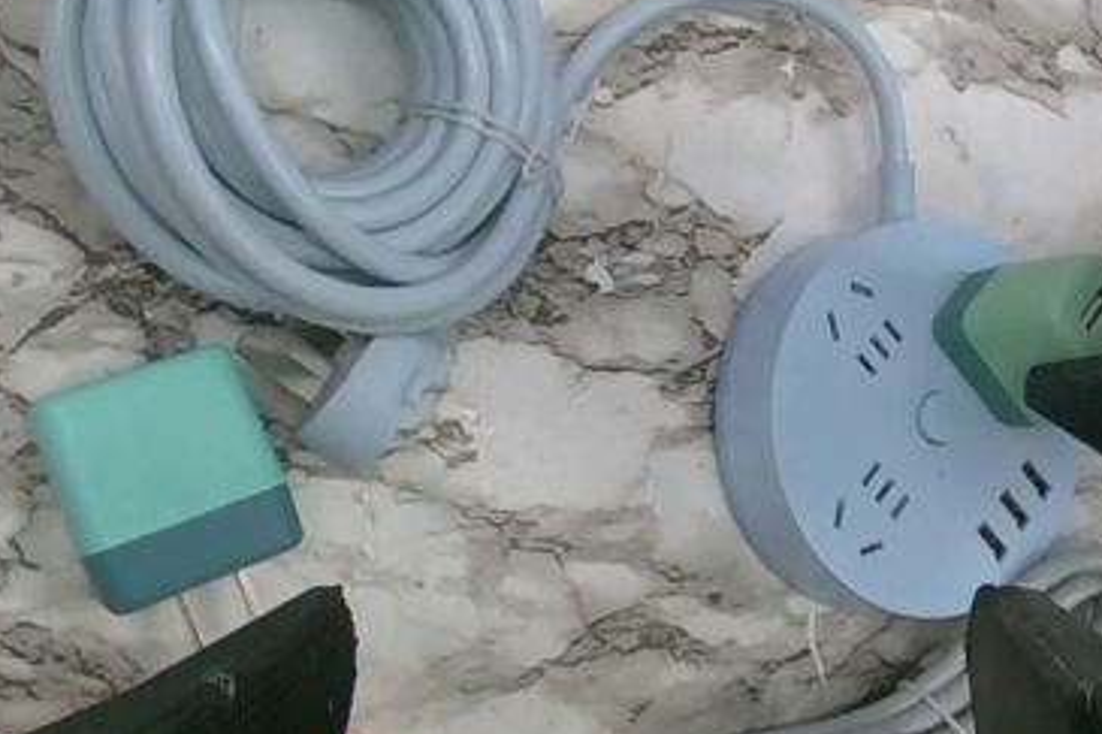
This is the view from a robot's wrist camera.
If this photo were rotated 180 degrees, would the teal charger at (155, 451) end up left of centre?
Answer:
No.
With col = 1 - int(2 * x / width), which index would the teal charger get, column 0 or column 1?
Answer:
Column 1.
